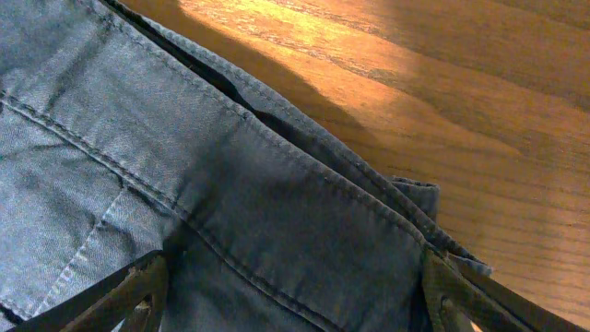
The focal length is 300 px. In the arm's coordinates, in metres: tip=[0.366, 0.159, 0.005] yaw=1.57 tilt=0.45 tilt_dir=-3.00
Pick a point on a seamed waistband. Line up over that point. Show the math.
Seamed waistband: at (276, 166)
Where the gripper would land: (292, 271)
Offset right in the image ≈ -0.006 m
Offset up in the image ≈ 0.034 m
Image right, in the arm's axes = (cos(yaw), sin(yaw)) = (cos(1.57), sin(1.57)) = (0.001, 1.000)
Image up, in the arm's axes = (-sin(yaw), cos(yaw)) = (-1.000, 0.001)
Move = offset right × image right + offset up × image up = -0.006 × (0.001, 1.000) + 0.034 × (-1.000, 0.001) = (-0.034, -0.006) m
Goal = tip + move = (0.366, 0.159) + (-0.034, -0.006) = (0.332, 0.153) m
Length of the move = √((-0.034)² + (-0.006)²) = 0.035 m
Lined up already (within 0.02 m)? 0.035 ≥ 0.02, so no
